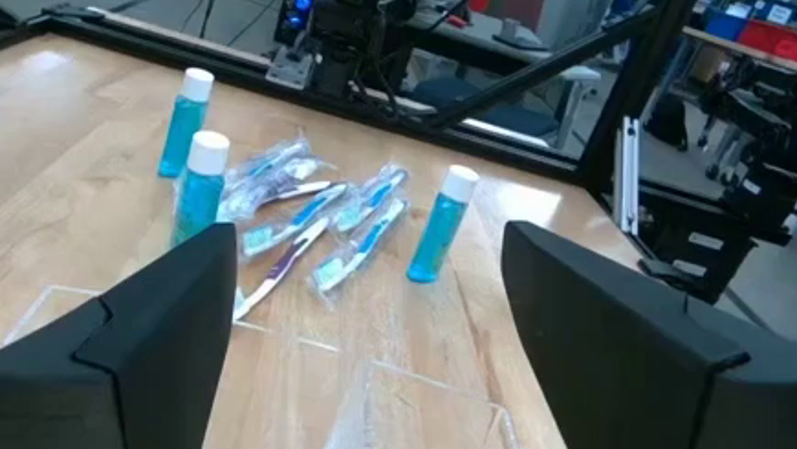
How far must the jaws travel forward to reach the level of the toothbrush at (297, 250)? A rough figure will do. 29 centimetres
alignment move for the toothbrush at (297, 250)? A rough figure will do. left 2 centimetres, down 17 centimetres
